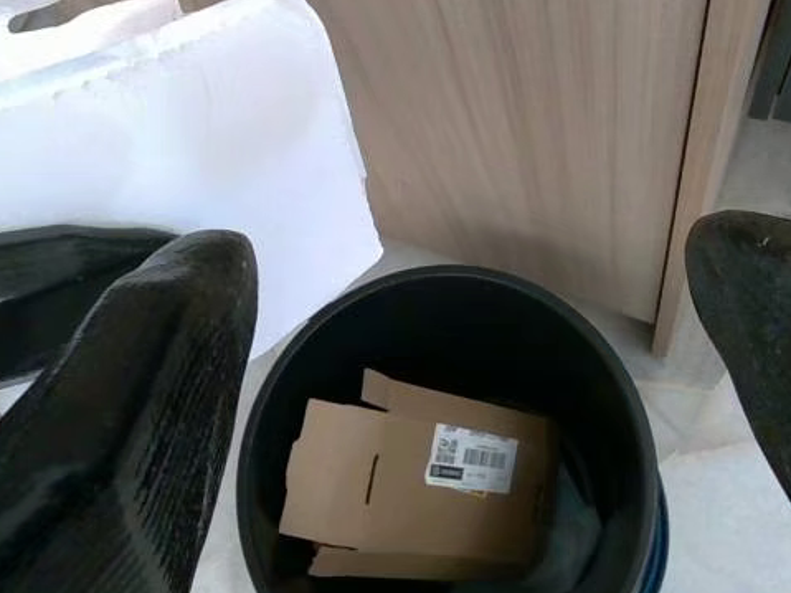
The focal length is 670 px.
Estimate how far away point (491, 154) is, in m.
0.47
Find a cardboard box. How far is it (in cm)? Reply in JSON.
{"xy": [431, 486], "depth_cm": 57.2}
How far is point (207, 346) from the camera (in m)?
0.07
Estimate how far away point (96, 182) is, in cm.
11.5
